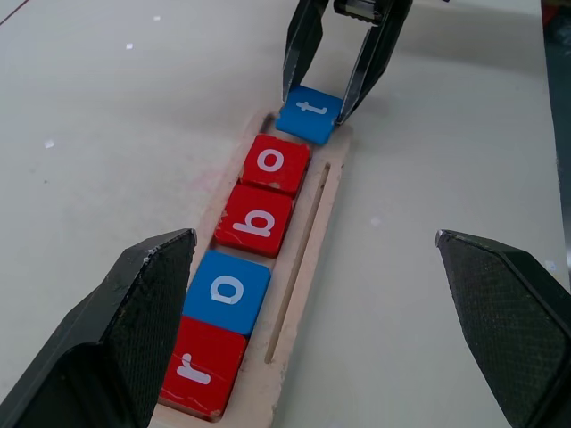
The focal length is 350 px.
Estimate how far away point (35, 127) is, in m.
0.209
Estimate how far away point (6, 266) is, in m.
0.168
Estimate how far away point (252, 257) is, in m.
0.170
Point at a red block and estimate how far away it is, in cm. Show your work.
Location: (277, 162)
Endpoints: (247, 156), (304, 172)
Apparent size = sqrt((304 - 247)^2 + (172 - 156)^2) = 59 px
True size: about 3.2 cm
Depth = focal length * true size / apparent size = 350 * 3.2 / 59 = 19.0 cm
